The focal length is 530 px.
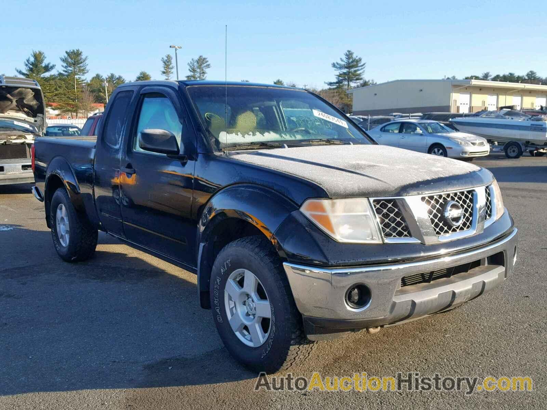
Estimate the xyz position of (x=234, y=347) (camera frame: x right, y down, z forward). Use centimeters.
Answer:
(-25, 90, 334)

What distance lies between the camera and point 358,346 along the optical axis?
12.1 feet

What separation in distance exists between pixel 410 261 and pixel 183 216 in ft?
5.72

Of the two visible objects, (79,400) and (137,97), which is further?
(137,97)

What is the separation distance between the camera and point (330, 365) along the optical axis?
11.2 feet

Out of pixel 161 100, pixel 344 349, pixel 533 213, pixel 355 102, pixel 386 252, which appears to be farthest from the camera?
pixel 355 102

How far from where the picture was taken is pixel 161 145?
12.8 ft

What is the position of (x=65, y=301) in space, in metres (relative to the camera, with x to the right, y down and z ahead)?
(-1.85, 0.86, 4.73)

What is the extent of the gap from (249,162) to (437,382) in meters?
1.78

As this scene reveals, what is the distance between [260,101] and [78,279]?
2677mm

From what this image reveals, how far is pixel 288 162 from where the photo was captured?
3.42m

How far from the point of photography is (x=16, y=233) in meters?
7.68

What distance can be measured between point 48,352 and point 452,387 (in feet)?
8.79

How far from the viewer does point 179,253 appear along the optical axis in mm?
4062

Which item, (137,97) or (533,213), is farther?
(533,213)

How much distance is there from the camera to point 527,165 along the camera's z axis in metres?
17.3

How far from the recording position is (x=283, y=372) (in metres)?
3.22

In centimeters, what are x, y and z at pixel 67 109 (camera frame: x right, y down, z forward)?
(-2610, -1213, 6712)

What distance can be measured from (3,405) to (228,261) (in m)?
1.50

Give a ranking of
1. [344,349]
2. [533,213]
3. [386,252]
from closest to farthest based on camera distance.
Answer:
[386,252]
[344,349]
[533,213]

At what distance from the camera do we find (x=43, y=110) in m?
13.6

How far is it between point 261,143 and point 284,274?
138cm

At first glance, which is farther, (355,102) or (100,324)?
(355,102)
